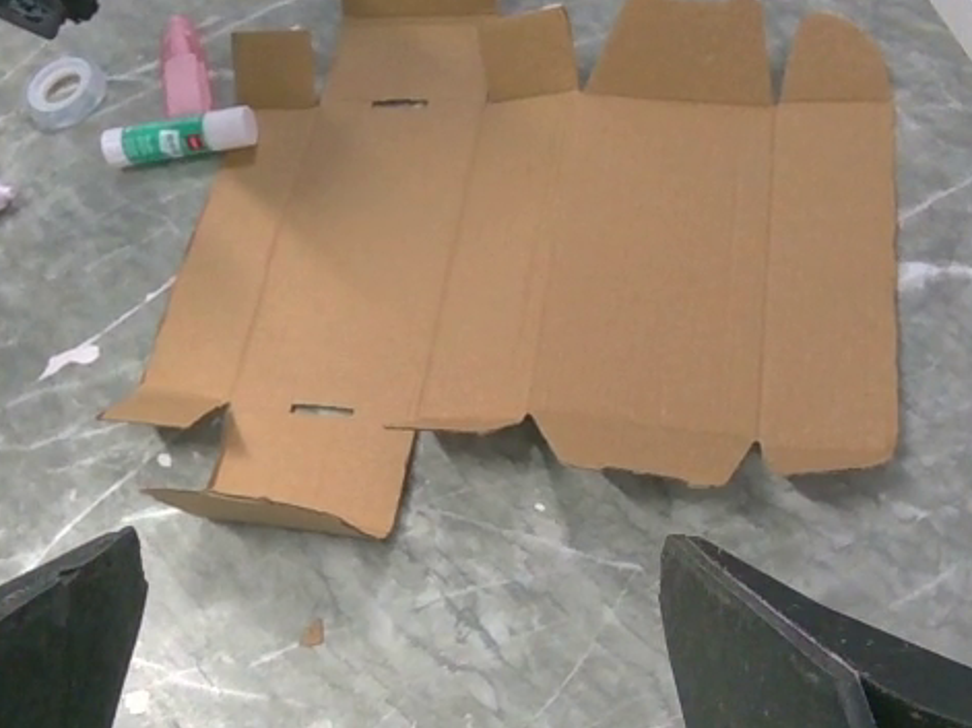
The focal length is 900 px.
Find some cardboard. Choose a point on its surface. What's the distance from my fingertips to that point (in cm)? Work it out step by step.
Where the fingertips would meet: at (400, 560), depth ≈ 14.9 cm
Cardboard: at (500, 246), depth ≈ 41.4 cm
Ahead = object depth − fingertip depth = 41.4 − 14.9 = 26.5 cm
Right of the fingertips ≈ 3.6 cm
Down from the fingertips ≈ -11.1 cm
Total distance = √(ahead² + right² + down²) = √(26.5² + 3.6² + (-11.1)²) = 29.0 cm
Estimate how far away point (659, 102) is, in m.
0.426
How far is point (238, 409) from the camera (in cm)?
40.9
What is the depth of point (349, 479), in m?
0.381
